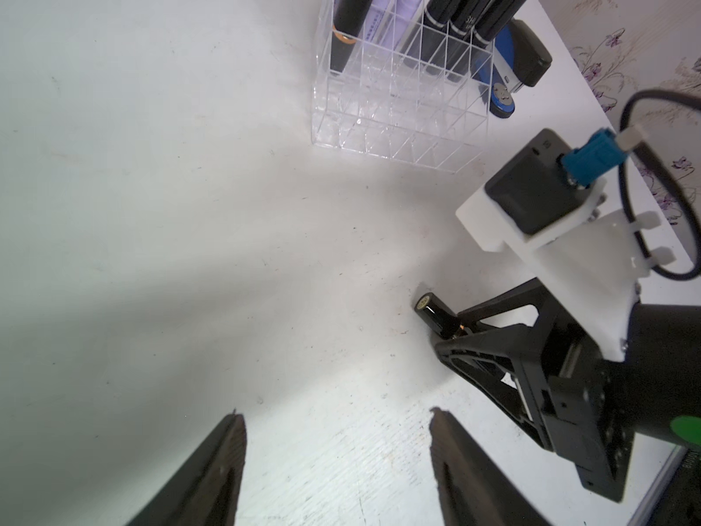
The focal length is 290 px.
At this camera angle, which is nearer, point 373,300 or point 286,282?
point 286,282

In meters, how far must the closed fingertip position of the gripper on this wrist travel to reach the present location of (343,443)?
0.106

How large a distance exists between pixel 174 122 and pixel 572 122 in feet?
1.573

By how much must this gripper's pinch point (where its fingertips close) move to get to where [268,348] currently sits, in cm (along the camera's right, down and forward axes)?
(-4.8, 0.0, 8.7)

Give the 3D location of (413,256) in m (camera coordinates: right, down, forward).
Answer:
(0.051, -0.005, 0.245)

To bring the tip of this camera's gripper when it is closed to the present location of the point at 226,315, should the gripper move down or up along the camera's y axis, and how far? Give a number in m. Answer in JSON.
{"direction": "up", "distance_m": 0.019}

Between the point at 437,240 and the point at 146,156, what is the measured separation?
0.739ft

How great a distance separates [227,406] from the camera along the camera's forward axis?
0.546ft

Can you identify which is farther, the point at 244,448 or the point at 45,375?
the point at 45,375

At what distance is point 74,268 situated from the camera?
0.156 m

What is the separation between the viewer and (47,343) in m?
0.143

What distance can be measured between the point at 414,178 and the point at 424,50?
98 mm

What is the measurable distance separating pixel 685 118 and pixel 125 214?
0.722 meters

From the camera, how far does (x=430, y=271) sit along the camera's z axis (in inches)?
9.74

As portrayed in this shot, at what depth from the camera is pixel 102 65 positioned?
19.0 cm

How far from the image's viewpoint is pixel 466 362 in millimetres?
211

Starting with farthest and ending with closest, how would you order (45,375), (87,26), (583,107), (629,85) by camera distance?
1. (629,85)
2. (583,107)
3. (87,26)
4. (45,375)

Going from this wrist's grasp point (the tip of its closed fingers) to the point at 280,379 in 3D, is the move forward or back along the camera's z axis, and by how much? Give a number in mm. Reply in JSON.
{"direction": "forward", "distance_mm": 85}

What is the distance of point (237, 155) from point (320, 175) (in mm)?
62

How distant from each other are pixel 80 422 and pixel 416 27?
32.1 centimetres

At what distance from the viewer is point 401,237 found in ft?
0.804

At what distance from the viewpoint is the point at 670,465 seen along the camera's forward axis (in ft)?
0.967

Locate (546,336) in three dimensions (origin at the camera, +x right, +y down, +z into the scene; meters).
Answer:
(0.094, 0.033, 0.146)

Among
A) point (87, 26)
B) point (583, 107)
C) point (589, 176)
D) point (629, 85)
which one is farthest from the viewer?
point (629, 85)

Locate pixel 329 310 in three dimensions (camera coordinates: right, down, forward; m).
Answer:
(-0.015, 0.031, 0.205)

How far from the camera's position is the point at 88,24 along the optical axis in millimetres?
193

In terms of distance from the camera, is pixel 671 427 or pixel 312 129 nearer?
pixel 671 427
